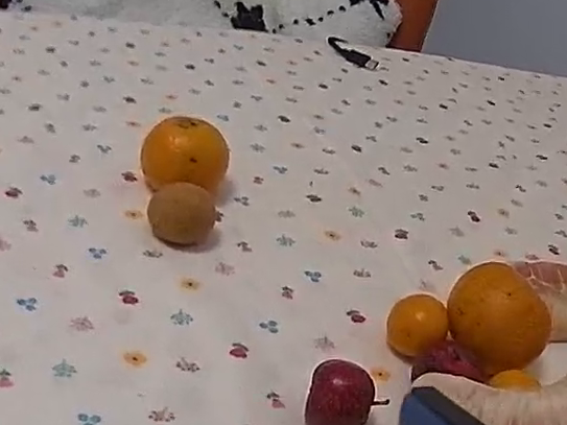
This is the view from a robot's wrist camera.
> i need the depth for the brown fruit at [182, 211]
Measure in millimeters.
297 millimetres, roughly.
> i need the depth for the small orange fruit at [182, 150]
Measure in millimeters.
318 millimetres, roughly.
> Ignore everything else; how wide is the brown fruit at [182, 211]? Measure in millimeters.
Roughly 26 millimetres.
